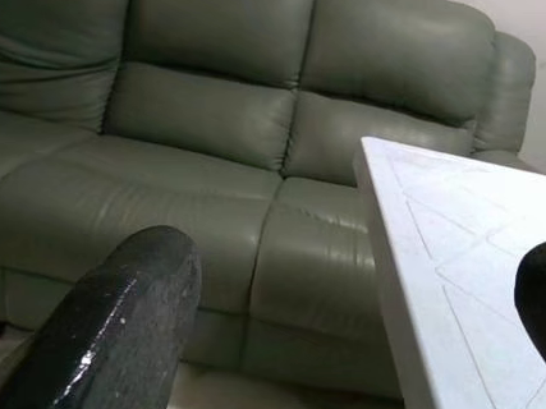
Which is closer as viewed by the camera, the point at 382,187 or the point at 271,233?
the point at 382,187

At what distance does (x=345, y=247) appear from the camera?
1027mm

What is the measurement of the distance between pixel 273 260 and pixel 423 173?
41.0 cm

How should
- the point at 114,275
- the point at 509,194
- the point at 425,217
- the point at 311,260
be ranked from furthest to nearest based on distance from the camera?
the point at 311,260 → the point at 509,194 → the point at 425,217 → the point at 114,275

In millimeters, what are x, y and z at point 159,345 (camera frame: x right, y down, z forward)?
(-17, 22, 82)

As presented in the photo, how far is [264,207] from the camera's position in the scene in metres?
1.12

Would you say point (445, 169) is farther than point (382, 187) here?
Yes

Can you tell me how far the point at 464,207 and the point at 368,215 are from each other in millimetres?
114

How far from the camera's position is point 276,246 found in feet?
3.30

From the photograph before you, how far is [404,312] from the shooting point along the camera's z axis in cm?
35.0

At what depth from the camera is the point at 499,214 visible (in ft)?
1.88

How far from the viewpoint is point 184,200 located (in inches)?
42.52

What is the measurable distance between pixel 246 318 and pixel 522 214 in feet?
2.12

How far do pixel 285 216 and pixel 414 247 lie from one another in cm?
66.5

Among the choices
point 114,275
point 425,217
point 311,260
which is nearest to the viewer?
point 114,275

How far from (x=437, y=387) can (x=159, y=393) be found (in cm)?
22.9

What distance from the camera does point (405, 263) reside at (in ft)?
1.34

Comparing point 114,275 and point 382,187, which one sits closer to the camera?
point 114,275

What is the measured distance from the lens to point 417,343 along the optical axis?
313 mm

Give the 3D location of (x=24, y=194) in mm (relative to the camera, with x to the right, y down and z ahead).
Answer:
(-452, -17, 1010)

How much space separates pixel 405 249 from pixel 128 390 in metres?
0.38

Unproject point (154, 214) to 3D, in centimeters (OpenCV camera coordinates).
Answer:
(-22.2, 1.9, 102.2)

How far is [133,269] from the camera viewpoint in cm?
8.0
